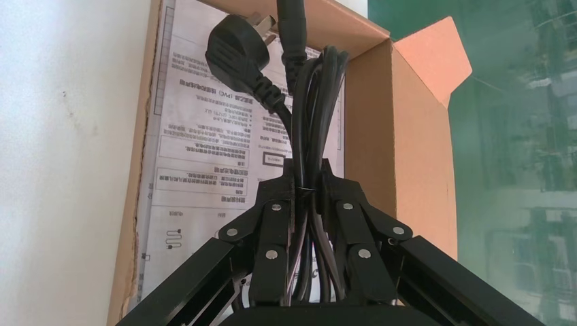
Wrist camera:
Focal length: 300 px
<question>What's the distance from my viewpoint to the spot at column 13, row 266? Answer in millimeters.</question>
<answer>131</answer>
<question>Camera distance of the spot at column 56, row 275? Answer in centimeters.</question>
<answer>14.0</answer>
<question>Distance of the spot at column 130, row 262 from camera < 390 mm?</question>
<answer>Yes.</answer>
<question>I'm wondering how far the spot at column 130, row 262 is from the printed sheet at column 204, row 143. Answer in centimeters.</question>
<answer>8.0</answer>
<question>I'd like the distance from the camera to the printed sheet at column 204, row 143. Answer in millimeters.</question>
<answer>190</answer>
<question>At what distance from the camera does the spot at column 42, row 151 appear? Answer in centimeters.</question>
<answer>14.1</answer>
